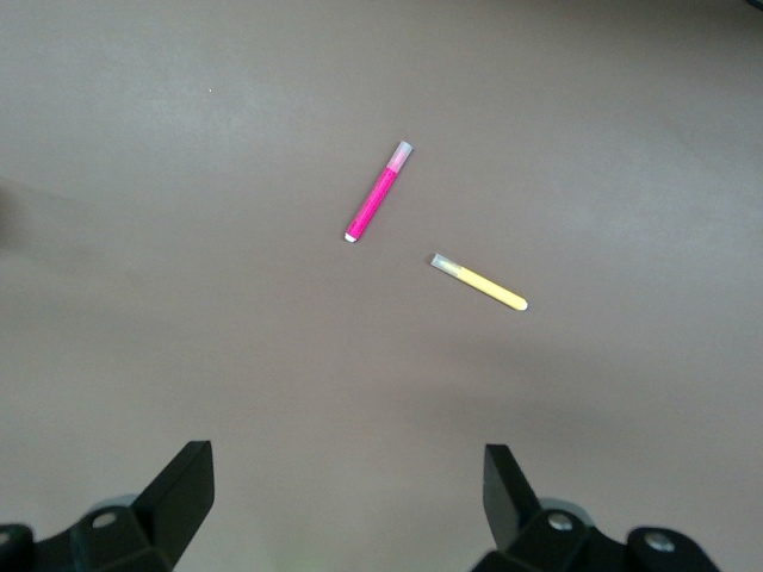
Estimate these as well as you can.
What is the full left/right, up/down, forward/back move of the jaws toward the pink pen at (390, 172)? 2.2 centimetres right, 15.1 centimetres up, 39.9 centimetres forward
Do I correct left or right to get aligned with the yellow pen at (441, 262)? right
How far in front of the tool tip does the yellow pen at (441, 262) sit along the gripper's axis, ignoring sideways offset? about 41.1 centimetres
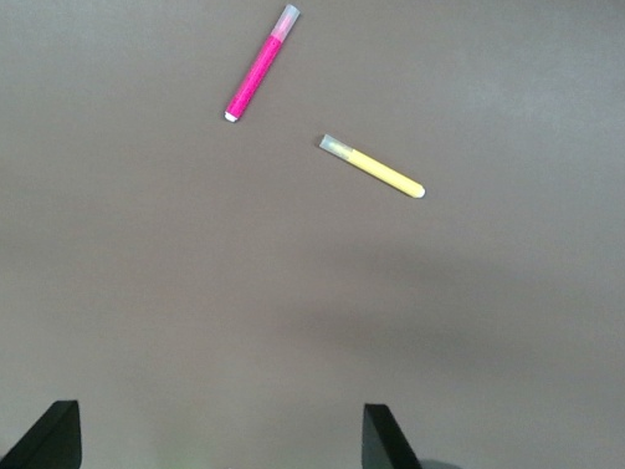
What is the full left/right, up/down, forward/back move of the jaws toward the yellow pen at (328, 144)? 9.2 centimetres right, 12.2 centimetres up, 38.9 centimetres forward
How far in front of the tool tip does the pink pen at (249, 86) sit along the gripper's axis, ignoring sideways offset? about 37.4 centimetres
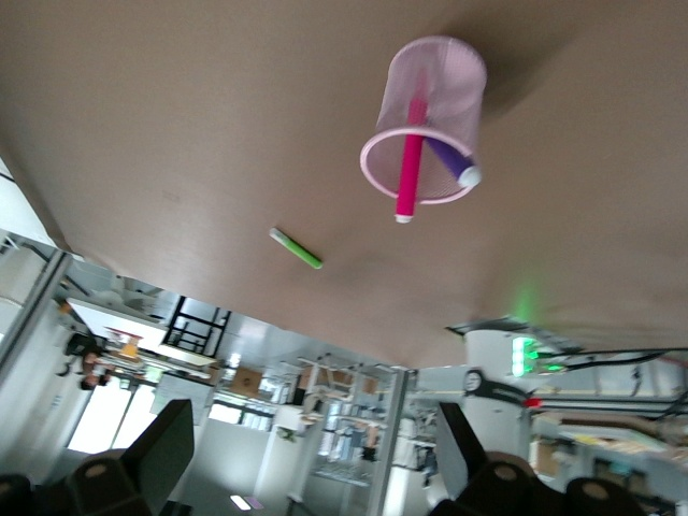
What is the full left/right, up/down, forward/back move of the jaws toward the pink holder at (435, 81)? 7.8 centimetres right, 17.4 centimetres up, 16.2 centimetres forward
